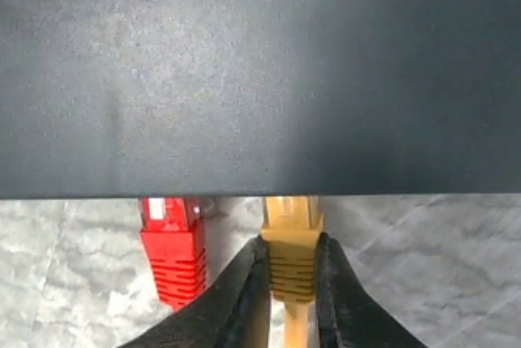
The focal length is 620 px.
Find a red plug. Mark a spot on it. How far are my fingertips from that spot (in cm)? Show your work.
Where the fingertips would meet: at (292, 251), depth ≈ 14.9 cm
Red plug: at (175, 241), depth ≈ 14.6 cm
Forward = object depth - fingertip depth = 14.6 - 14.9 = -0.3 cm
Right of the fingertips ≈ -2.8 cm
Down from the fingertips ≈ -0.3 cm
Total distance = √(forward² + right² + down²) = √((-0.3)² + (-2.8)² + (-0.3)²) = 2.8 cm
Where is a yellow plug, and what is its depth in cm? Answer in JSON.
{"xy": [290, 231], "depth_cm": 14.1}
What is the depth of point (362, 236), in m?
0.154
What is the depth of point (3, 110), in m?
0.124
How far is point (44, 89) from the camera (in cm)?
12.1
